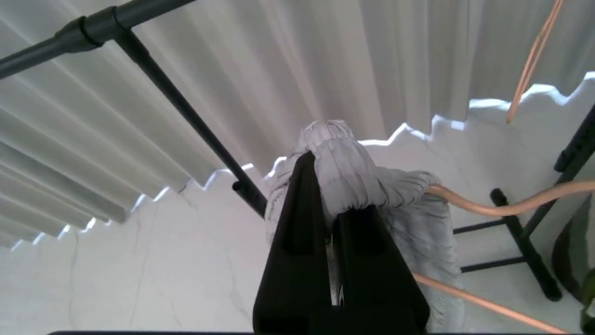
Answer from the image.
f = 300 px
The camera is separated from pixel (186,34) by 101.4cm.
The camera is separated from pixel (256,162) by 153.8cm.
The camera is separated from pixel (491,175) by 123.7cm.
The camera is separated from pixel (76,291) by 162.9cm.
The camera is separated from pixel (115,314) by 147.9cm.
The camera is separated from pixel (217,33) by 102.2cm.
